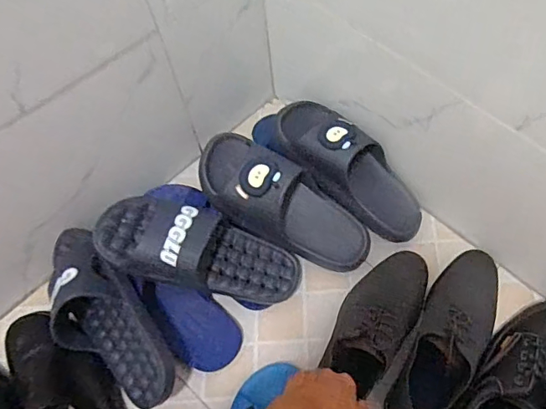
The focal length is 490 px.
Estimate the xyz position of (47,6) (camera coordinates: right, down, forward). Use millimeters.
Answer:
(-230, -208, 554)

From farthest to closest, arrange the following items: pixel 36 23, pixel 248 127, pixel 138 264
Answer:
pixel 248 127, pixel 138 264, pixel 36 23

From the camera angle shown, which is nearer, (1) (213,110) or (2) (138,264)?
(2) (138,264)

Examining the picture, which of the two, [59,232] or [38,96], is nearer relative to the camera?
[38,96]

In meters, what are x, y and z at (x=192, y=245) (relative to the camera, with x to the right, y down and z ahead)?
(-0.099, 0.052, 0.656)

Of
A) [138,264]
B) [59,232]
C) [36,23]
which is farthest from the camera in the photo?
[59,232]

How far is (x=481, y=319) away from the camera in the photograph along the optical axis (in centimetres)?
68.8

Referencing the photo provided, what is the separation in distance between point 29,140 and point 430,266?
0.568 m

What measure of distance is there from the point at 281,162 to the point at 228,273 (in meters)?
0.177

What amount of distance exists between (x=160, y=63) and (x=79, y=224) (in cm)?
27.4

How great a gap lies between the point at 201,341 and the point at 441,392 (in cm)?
33.9

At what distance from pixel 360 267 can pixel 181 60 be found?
1.303 ft

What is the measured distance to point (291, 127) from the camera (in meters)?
0.755

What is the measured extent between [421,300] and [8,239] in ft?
1.902

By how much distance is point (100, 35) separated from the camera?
23.82 inches

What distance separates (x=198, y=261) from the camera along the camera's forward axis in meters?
0.658

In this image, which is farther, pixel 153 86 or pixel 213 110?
pixel 213 110

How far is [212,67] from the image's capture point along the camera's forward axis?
0.762 meters

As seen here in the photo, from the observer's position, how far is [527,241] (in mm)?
691

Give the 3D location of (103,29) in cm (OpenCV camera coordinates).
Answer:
(-19.1, -20.2, 60.2)

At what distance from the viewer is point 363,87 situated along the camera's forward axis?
0.746 m

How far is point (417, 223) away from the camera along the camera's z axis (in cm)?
76.5

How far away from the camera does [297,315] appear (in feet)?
2.438
